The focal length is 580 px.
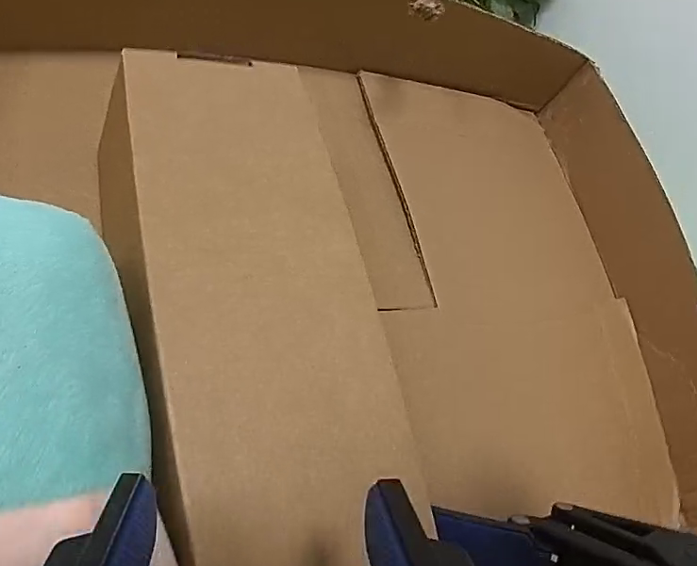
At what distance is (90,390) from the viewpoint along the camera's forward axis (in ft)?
0.39

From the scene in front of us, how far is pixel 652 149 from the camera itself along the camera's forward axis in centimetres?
78.1

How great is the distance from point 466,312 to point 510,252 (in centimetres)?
6.3

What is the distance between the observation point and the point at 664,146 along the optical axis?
759 mm

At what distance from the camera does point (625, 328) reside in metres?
0.36

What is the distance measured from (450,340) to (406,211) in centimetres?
7.5

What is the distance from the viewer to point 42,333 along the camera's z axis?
0.11 m

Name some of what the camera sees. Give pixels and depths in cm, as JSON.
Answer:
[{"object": "long closed cardboard box", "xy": [257, 364], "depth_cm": 16.1}, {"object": "big open cardboard carton", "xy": [616, 214], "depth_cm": 37.5}]

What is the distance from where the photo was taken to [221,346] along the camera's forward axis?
0.518ft

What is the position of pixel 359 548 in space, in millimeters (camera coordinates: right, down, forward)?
(5, 73, 149)

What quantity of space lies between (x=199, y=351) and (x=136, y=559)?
6.9cm

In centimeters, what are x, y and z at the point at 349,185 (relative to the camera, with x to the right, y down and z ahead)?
(0.1, -5.2, 30.3)

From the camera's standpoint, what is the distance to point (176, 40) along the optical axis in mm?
282

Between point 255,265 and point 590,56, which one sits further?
point 590,56

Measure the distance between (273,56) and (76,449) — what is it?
0.873 ft

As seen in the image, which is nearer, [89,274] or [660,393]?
[89,274]

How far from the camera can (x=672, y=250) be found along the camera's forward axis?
1.110ft

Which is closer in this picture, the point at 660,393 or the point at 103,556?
the point at 103,556
